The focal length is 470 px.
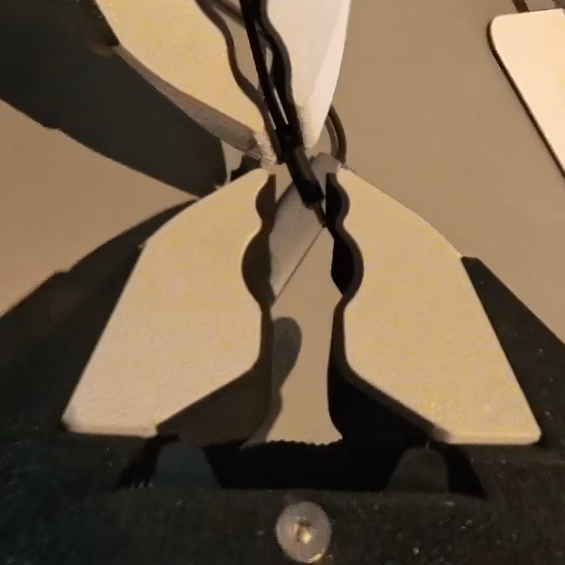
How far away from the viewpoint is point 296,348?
191mm

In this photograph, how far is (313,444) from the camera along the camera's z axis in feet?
0.61

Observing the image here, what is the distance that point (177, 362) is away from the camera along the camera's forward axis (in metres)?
0.08

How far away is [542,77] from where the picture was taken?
0.32 meters

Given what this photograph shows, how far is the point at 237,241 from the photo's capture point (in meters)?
0.10

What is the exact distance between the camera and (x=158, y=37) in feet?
0.34

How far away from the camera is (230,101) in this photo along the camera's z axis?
11.6cm

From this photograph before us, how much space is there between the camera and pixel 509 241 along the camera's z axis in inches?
10.49

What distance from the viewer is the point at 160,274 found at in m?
0.09
